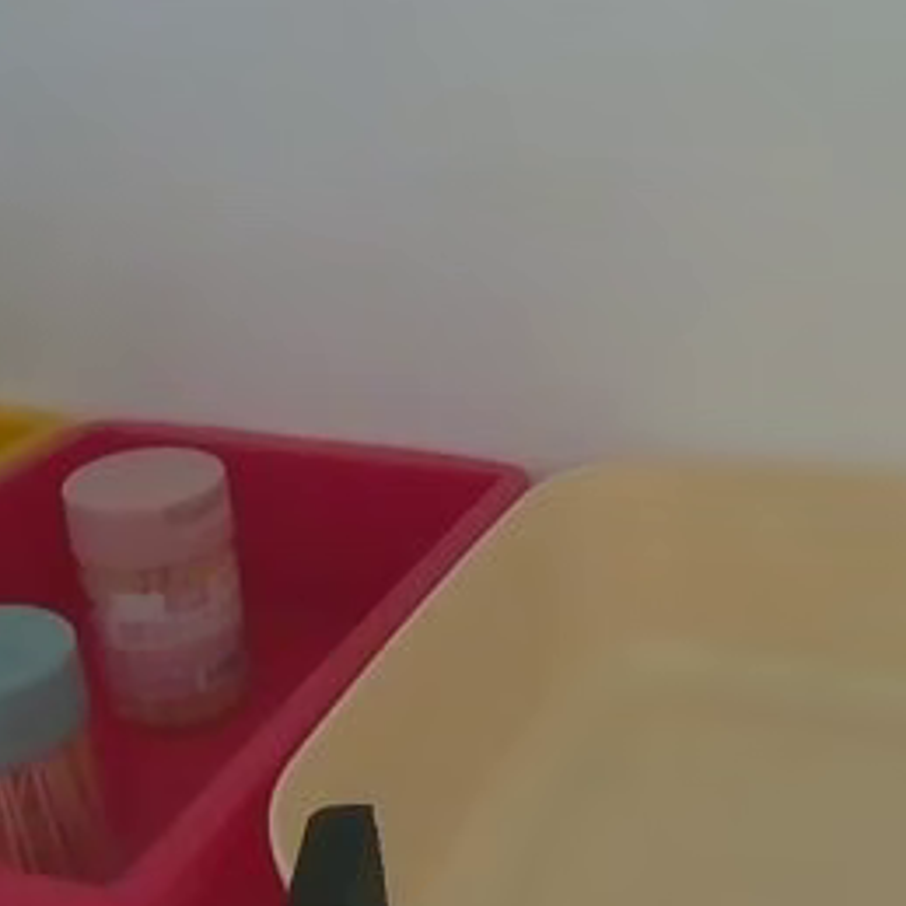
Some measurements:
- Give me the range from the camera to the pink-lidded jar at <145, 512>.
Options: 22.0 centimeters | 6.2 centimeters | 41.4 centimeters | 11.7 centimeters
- 41.4 centimeters
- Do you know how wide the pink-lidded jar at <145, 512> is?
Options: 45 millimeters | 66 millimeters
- 45 millimeters
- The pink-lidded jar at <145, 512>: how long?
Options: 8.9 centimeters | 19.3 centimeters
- 8.9 centimeters
